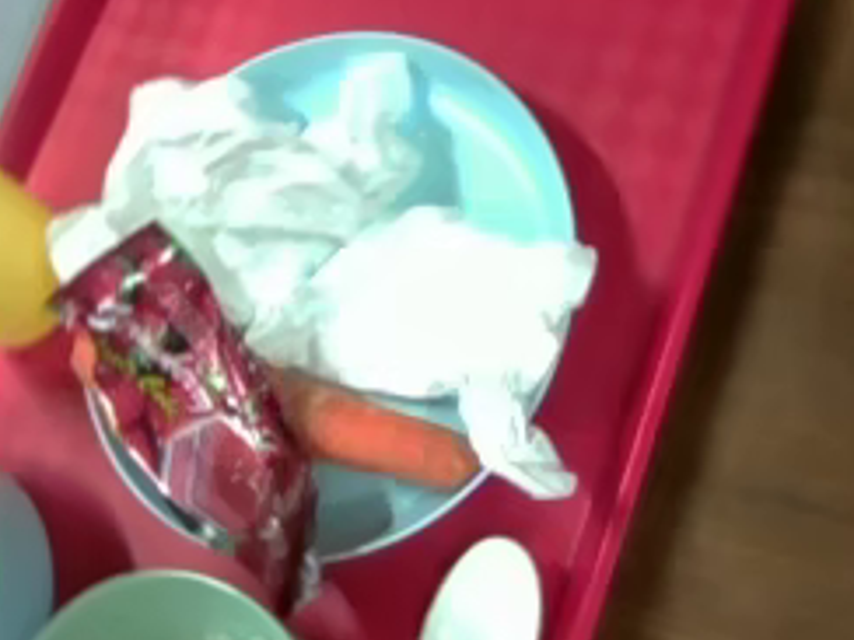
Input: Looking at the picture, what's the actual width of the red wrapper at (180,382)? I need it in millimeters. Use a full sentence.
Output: The real width of the red wrapper at (180,382) is roughly 48 millimeters.
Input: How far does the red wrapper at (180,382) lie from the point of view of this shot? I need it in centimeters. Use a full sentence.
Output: Relative to the camera, the red wrapper at (180,382) sits at a depth of 36.5 centimeters.
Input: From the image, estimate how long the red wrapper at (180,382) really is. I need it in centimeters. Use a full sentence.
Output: The estimate for the length of the red wrapper at (180,382) is 11.6 centimeters.
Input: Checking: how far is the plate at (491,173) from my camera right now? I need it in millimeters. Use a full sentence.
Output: The plate at (491,173) sits 383 millimeters from the camera.
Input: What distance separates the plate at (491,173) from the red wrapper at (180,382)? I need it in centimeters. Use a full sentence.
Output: The distance separating the plate at (491,173) and the red wrapper at (180,382) is roughly 12.3 centimeters.
